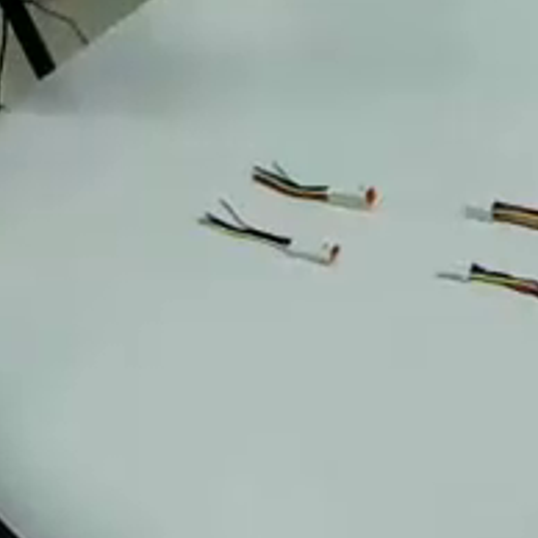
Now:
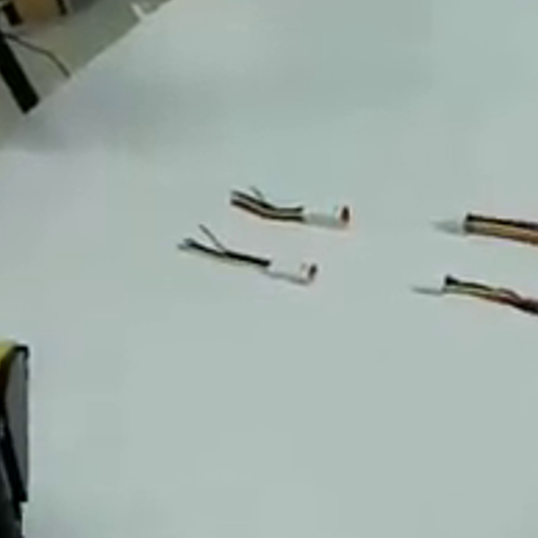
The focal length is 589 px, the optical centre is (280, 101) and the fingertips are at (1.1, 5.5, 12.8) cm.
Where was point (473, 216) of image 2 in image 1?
[501, 204]
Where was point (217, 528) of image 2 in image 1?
[225, 514]
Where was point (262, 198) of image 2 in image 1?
[284, 175]
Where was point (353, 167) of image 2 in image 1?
[377, 148]
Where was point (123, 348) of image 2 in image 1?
[133, 322]
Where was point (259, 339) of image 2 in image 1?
[277, 319]
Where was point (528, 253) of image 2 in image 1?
out of view
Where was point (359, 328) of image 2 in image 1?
[381, 313]
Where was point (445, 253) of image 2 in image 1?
[471, 240]
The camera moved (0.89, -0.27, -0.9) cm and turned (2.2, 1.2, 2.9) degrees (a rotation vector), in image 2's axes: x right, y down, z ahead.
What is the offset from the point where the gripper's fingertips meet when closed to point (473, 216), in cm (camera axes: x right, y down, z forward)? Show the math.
Match in image 1: (501, 204)
Lens distortion: too large to triangulate
Depth by eye ~ 29.6 cm
Right of the camera ~ 10.3 cm
Down from the camera ~ 6.1 cm
From the fingertips = (right, down, depth) - fingertips = (10.3, 6.1, 29.6) - (1.1, 5.5, 12.8) = (9.2, 0.6, 16.8) cm
Between the fingers? no
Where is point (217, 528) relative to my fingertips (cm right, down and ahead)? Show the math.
Match in image 1: (225, 514)
Lens distortion: too large to triangulate
Depth by eye ~ 19.2 cm
Right of the camera ~ -2.6 cm
Down from the camera ~ 17.4 cm
From the fingertips = (right, down, depth) - fingertips = (-2.6, 17.4, 19.2) - (1.1, 5.5, 12.8) = (-3.7, 11.9, 6.4) cm
Between the fingers? no
